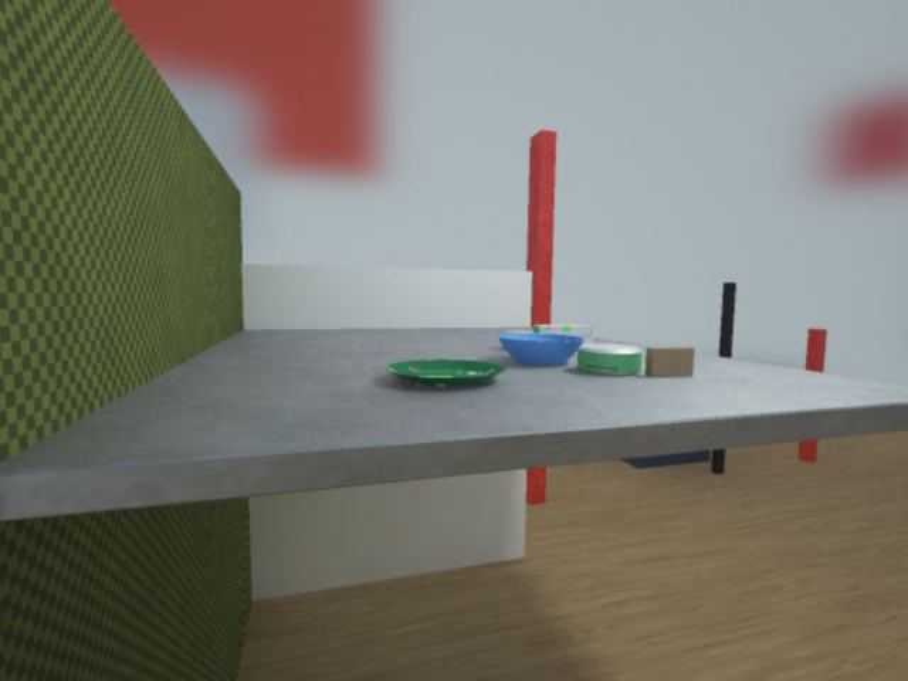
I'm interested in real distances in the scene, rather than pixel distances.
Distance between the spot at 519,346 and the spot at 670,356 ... 20.2 cm
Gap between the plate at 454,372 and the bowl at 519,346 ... 8.3 cm
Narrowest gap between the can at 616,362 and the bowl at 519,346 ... 1.2 cm
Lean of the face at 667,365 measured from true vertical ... 0°
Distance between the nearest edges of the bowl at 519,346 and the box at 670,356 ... 10.0 cm
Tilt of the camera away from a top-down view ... 85°
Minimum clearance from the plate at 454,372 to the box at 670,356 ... 19.5 cm
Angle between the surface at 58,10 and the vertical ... 0°
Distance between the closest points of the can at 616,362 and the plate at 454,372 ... 12.1 cm
